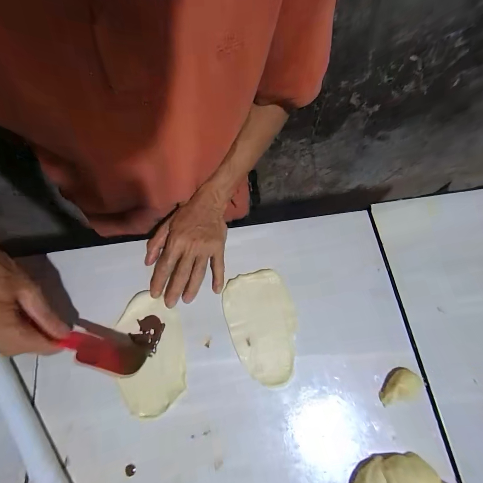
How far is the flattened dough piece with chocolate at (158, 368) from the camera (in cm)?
34.6
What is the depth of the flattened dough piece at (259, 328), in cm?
35.9
